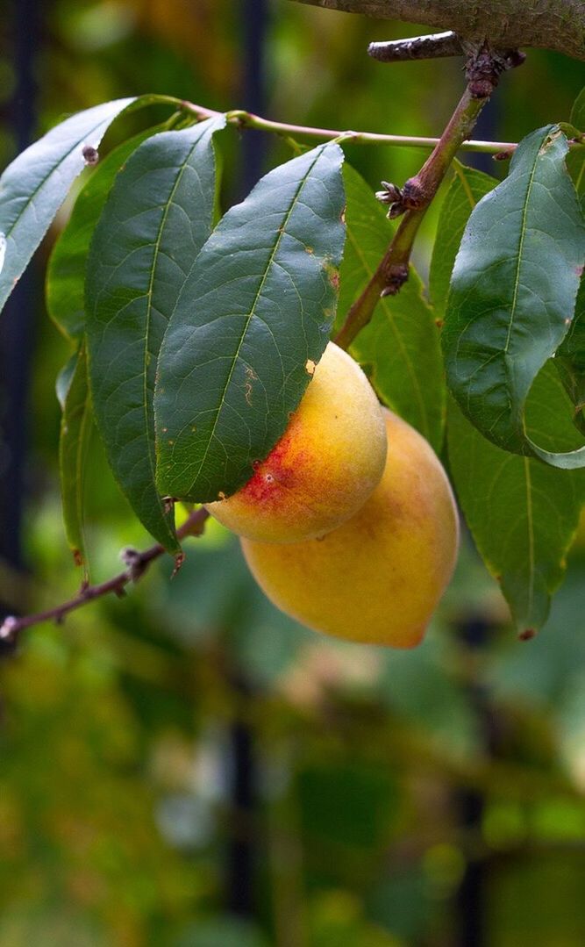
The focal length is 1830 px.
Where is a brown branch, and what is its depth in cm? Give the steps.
Position in the image: (426, 186)
Endpoints: (344, 347), (497, 52)
Apparent size = sqrt((497 - 344)^2 + (347 - 52)^2) = 332 px
True size: about 9.4 cm
Depth = focal length * true size / apparent size = 1830 * 9.4 / 332 = 51.8 cm
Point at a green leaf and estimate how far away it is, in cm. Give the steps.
Position in the image: (143, 299)
Endpoints: (143, 523), (166, 132)
Apparent size = sqrt((166 - 143)^2 + (523 - 132)^2) = 392 px
True size: about 11.6 cm
Depth = focal length * true size / apparent size = 1830 * 11.6 / 392 = 54.2 cm
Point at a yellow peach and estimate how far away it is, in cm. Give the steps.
Position in the image: (372, 555)
Endpoints: (303, 623), (445, 476)
Apparent size = sqrt((445 - 303)^2 + (623 - 476)^2) = 204 px
True size: about 6.5 cm
Depth = focal length * true size / apparent size = 1830 * 6.5 / 204 = 58.3 cm
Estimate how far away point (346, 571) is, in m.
0.577
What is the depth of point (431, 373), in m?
0.628
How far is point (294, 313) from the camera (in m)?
0.495
